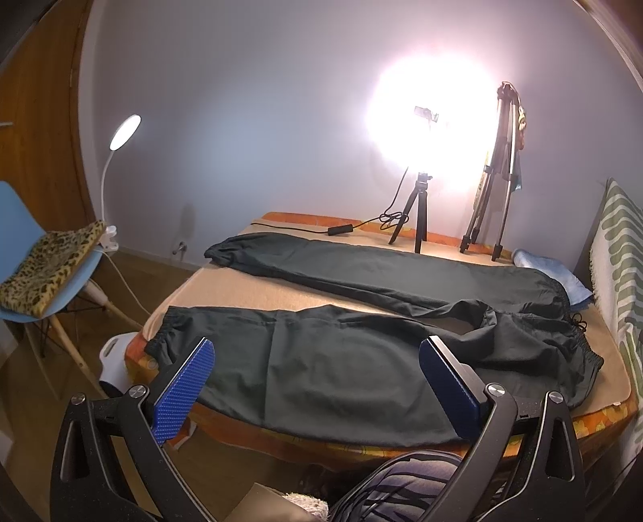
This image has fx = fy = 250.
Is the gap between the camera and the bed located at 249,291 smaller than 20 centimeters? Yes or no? no
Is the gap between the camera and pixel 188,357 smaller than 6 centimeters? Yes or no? no
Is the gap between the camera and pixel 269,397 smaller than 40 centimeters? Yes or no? yes
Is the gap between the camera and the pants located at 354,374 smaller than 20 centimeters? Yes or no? no
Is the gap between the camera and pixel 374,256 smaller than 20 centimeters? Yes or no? no
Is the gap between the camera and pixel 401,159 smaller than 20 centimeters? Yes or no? no
